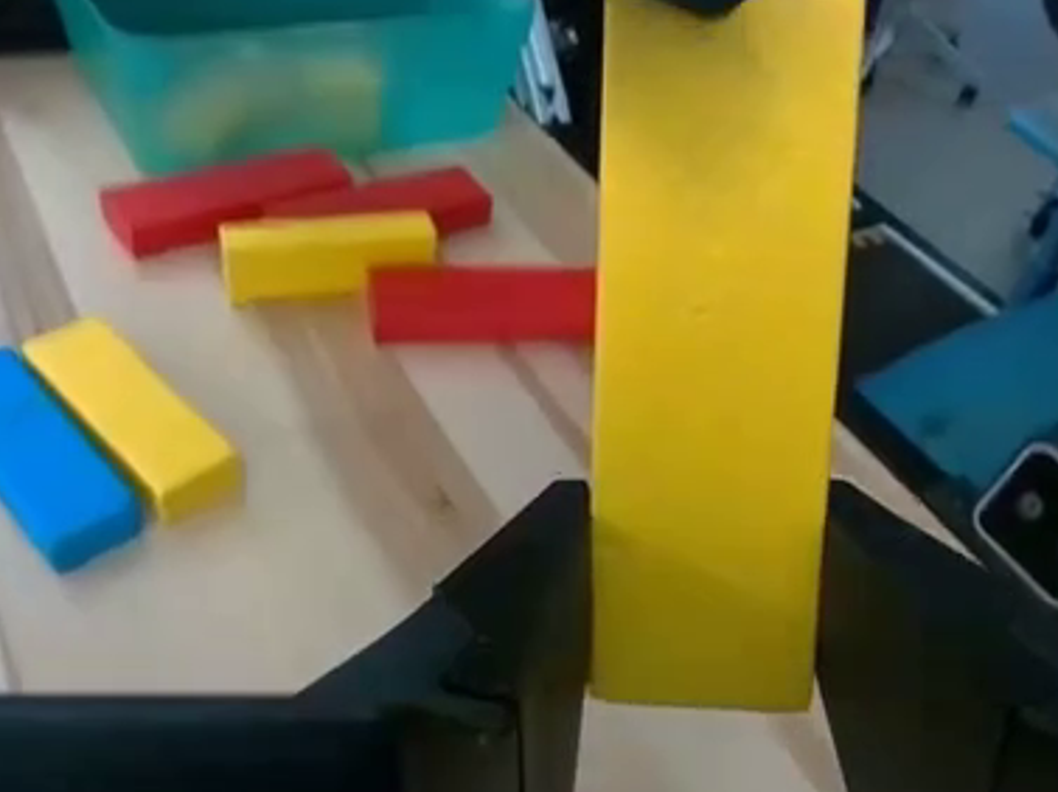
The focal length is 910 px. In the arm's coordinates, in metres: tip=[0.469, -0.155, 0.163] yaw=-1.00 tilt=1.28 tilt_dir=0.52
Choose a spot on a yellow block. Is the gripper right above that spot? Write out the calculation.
Yellow block: pixel (725, 327)
Where the gripper would land: (698, 517)
Error right in the image ≈ -0.004 m
Error up in the image ≈ -0.004 m
Image right, in the arm's axes = (cos(yaw), sin(yaw)) = (cos(-1.00), sin(-1.00)) = (0.540, -0.841)
Image up, in the arm's axes = (-sin(yaw), cos(yaw)) = (0.841, 0.540)
Move = error right × image right + error up × image up = -0.004 × (0.540, -0.841) + (-0.004) × (0.841, 0.540) = (-0.006, 0.001) m
New position = tip + move = (0.469, -0.155) + (-0.006, 0.001) = (0.463, -0.154) m
Length of the move = √((-0.006)² + 0.001²) = 0.006 m
Lined up (within 0.02 m)? 0.006 < 0.02, so yes
